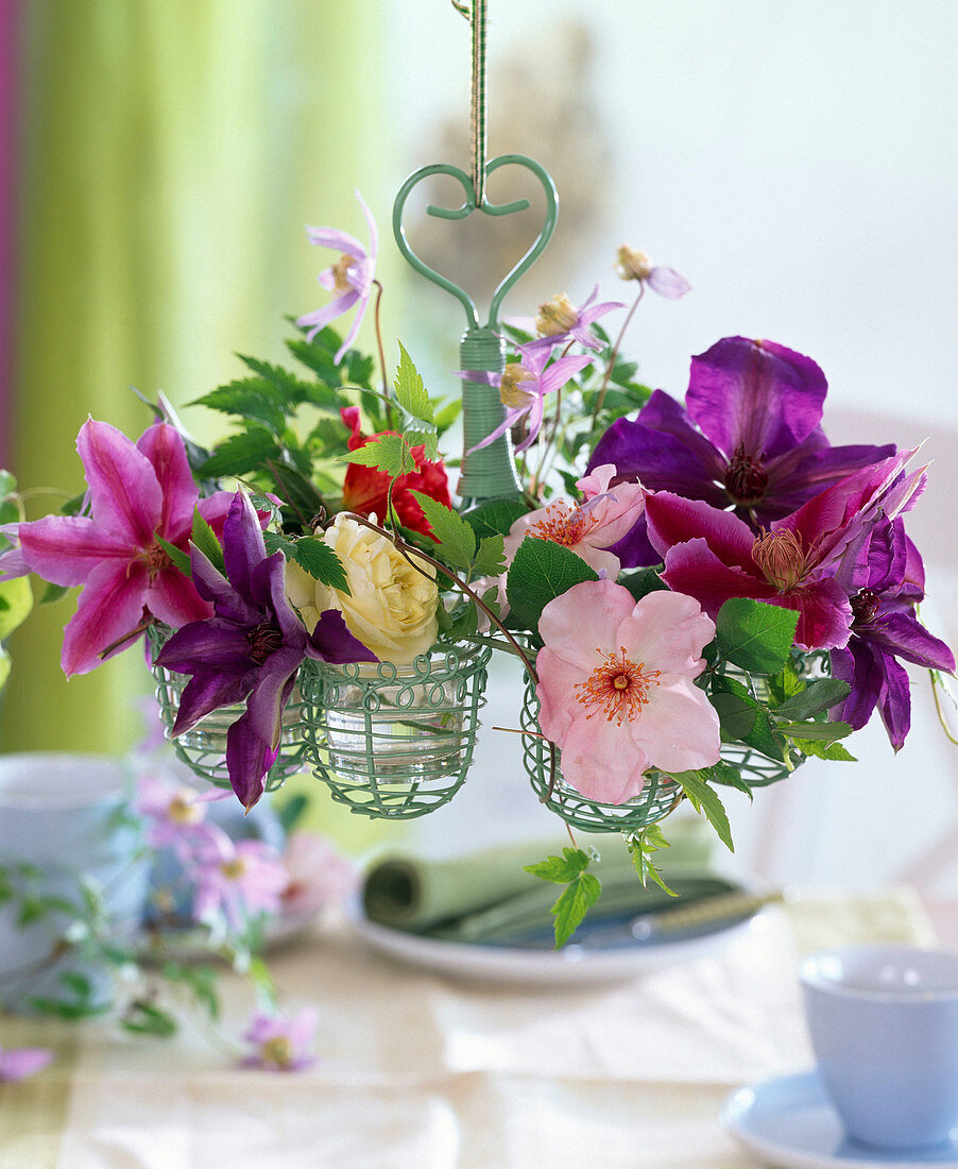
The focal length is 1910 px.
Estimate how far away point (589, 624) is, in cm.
68.7
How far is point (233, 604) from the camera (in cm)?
70.8
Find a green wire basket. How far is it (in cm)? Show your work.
Position in the image: (395, 729)
Endpoints: (311, 762), (483, 692)
Apparent size = sqrt((483 - 311)^2 + (762 - 692)^2) = 186 px
Physical size: about 7.2 cm
Depth = focal length * physical size / apparent size = 1910 * 7.2 / 186 = 73.9 cm
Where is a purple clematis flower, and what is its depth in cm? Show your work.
Position in the image: (247, 647)
Endpoints: (247, 498), (247, 809)
Apparent size = 809 - 498 = 311 px
Physical size: about 11.5 cm
Depth = focal length * physical size / apparent size = 1910 * 11.5 / 311 = 70.6 cm
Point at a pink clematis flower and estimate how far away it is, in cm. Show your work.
Position in the image: (783, 547)
Endpoints: (664, 573), (923, 489)
Apparent size = sqrt((923 - 664)^2 + (573 - 489)^2) = 272 px
Physical size: about 10.2 cm
Depth = focal length * physical size / apparent size = 1910 * 10.2 / 272 = 71.6 cm
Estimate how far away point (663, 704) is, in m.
0.675
